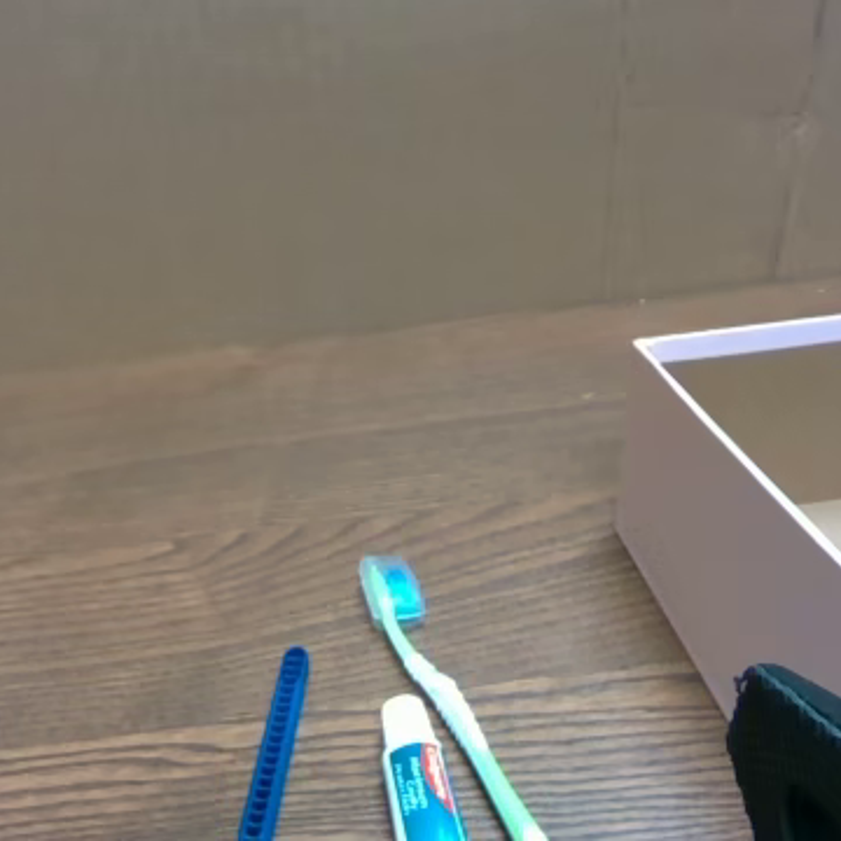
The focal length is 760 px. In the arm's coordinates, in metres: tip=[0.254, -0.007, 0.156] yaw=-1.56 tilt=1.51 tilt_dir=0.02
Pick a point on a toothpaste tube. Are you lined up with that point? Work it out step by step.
Toothpaste tube: pixel (424, 807)
Spot straight below the gripper: below the image
Gap right in the image ≈ 0.006 m
Gap up in the image ≈ 0.079 m
Image right, in the arm's axes = (cos(yaw), sin(yaw)) = (cos(-1.56), sin(-1.56)) = (0.011, -1.000)
Image up, in the arm's axes = (-sin(yaw), cos(yaw)) = (1.000, 0.011)
Move = gap right × image right + gap up × image up = 0.006 × (0.011, -1.000) + 0.079 × (1.000, 0.011) = (0.079, -0.005) m
Target = tip + move = (0.254, -0.007) + (0.079, -0.005) = (0.333, -0.012) m
Distance to move = √(0.079² + (-0.005)²) = 0.079 m
Lined up (within 0.02 m)? 0.079 ≥ 0.02, so no
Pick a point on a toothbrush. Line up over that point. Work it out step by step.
Toothbrush: pixel (393, 594)
Spot straight below the gripper: below the image
Gap right in the image ≈ -0.001 m
Gap up in the image ≈ 0.184 m
Image right, in the arm's axes = (cos(yaw), sin(yaw)) = (cos(-1.56), sin(-1.56)) = (0.011, -1.000)
Image up, in the arm's axes = (-sin(yaw), cos(yaw)) = (1.000, 0.011)
Move = gap right × image right + gap up × image up = -0.001 × (0.011, -1.000) + 0.184 × (1.000, 0.011) = (0.184, 0.003) m
Target = tip + move = (0.254, -0.007) + (0.184, 0.003) = (0.438, -0.004) m
Distance to move = √(0.184² + 0.003²) = 0.184 m
Lined up already (within 0.02 m)? 0.184 ≥ 0.02, so no
